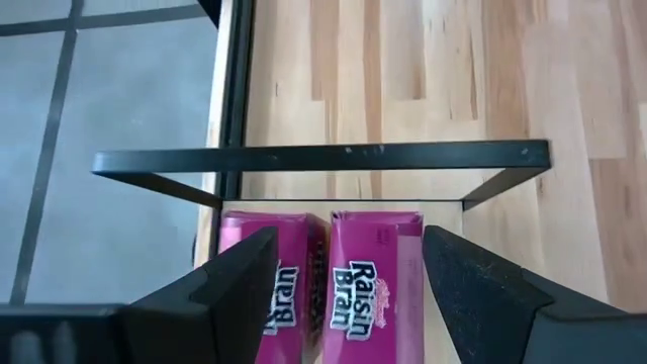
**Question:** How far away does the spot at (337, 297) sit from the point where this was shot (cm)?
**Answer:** Maybe 13.0 cm.

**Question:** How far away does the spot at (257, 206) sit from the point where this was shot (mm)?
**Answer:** Close to 277 mm.

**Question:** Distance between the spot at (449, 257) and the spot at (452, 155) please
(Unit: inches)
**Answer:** The distance is about 2.0 in.

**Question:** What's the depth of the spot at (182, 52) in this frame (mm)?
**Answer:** Depth: 1422 mm.

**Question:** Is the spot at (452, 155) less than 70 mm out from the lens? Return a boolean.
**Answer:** False

